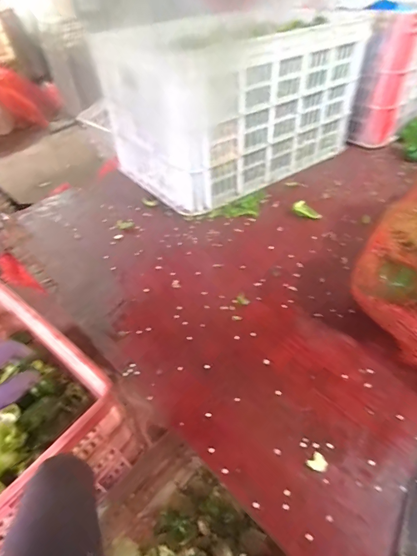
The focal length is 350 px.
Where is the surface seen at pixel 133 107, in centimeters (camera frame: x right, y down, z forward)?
(-15.2, -34.4, 70.3)

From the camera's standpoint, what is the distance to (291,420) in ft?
1.302

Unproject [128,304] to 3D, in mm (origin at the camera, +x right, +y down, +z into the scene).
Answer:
(-123, 40, 537)

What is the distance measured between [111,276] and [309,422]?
1.226ft

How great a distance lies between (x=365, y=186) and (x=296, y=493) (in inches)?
25.53

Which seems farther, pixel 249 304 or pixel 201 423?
pixel 249 304

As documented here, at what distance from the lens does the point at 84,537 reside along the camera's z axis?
1.277 feet

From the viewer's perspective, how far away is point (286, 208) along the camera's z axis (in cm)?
72.2

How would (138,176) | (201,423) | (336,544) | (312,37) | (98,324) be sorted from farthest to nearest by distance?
1. (138,176)
2. (312,37)
3. (98,324)
4. (201,423)
5. (336,544)

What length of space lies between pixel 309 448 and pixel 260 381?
8.9 cm

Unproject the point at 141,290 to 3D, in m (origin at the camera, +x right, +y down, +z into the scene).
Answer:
(-0.108, 0.019, 0.557)

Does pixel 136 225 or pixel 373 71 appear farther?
pixel 373 71

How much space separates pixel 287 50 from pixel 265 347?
0.554 metres

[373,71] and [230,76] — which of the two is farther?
[373,71]

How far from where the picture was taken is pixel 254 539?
1.782 ft

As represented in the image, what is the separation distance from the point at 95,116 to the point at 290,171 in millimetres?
1304

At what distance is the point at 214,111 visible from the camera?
23.75 inches

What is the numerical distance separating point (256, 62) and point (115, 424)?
696 millimetres

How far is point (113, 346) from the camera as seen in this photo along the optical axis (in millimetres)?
476

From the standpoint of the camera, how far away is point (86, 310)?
20.73 inches

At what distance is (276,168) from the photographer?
0.794 meters

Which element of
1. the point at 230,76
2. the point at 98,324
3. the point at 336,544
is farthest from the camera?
the point at 230,76

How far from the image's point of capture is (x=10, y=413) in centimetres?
73.8
